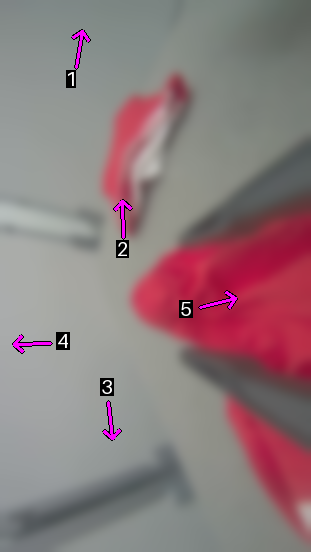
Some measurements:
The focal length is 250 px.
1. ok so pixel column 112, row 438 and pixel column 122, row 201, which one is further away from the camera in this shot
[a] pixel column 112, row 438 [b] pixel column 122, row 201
[a]
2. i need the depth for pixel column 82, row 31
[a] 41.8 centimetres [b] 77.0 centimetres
[b]
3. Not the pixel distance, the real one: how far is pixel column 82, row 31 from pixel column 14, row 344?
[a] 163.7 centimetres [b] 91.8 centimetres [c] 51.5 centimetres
[b]
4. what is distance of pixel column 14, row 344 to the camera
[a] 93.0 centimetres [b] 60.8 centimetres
[b]
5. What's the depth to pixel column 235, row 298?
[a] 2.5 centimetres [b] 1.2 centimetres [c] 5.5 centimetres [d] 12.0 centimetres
[d]
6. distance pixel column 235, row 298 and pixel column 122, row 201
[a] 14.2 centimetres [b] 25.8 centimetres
[b]
